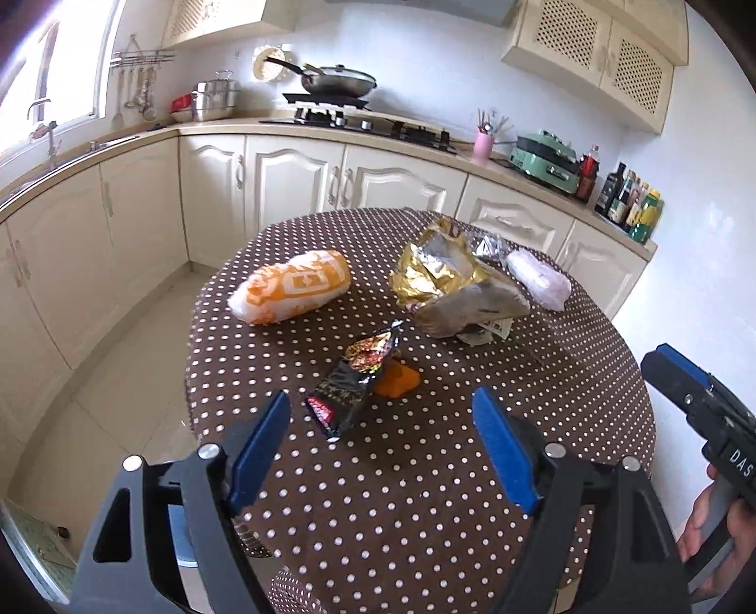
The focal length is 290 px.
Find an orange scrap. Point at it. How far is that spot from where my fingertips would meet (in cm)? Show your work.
Where the fingertips would meet: at (380, 392), depth ≈ 13.1 cm
Orange scrap: at (399, 377), depth ≈ 21.4 cm
Forward = object depth − fingertip depth = 21.4 − 13.1 = 8.3 cm
Right of the fingertips ≈ 1.5 cm
Down from the fingertips ≈ 1.1 cm
Total distance = √(forward² + right² + down²) = √(8.3² + 1.5² + 1.1²) = 8.5 cm
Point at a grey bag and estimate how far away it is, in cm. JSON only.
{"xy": [472, 309], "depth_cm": 23.1}
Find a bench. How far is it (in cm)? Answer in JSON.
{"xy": [425, 496], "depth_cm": 15.4}
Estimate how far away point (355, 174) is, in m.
0.90
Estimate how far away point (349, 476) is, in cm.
15.6
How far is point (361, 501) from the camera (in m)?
0.14
